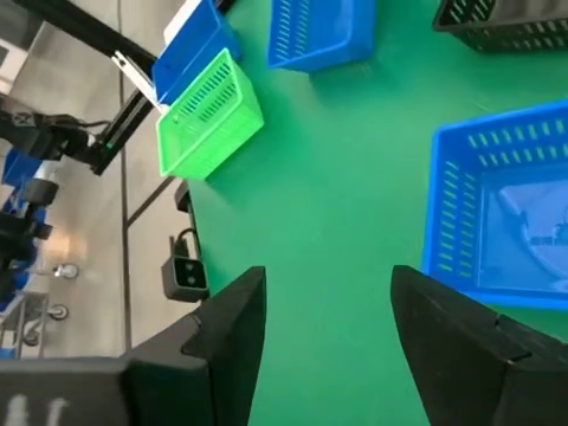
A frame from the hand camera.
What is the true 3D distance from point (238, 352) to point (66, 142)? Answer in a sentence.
In the real scene, point (238, 352) and point (66, 142) are separated by 835 millimetres, point to point.
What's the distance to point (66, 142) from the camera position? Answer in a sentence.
The picture puts point (66, 142) at a depth of 771 millimetres.
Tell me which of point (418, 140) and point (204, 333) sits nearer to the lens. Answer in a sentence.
Looking at point (418, 140) and point (204, 333), what sits nearer the lens is point (204, 333).
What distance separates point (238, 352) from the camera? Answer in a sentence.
Point (238, 352) has a depth from the camera of 72 millimetres.
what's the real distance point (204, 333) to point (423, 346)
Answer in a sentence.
The vector from point (204, 333) to point (423, 346) has a length of 50 millimetres.
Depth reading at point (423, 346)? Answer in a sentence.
Relative to the camera, point (423, 346) sits at a depth of 85 millimetres.
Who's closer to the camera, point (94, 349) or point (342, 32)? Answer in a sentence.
Measured from the camera, the closer of point (94, 349) and point (342, 32) is point (342, 32).
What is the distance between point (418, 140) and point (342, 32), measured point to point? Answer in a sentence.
Taking depth into account, point (418, 140) and point (342, 32) are 184 millimetres apart.
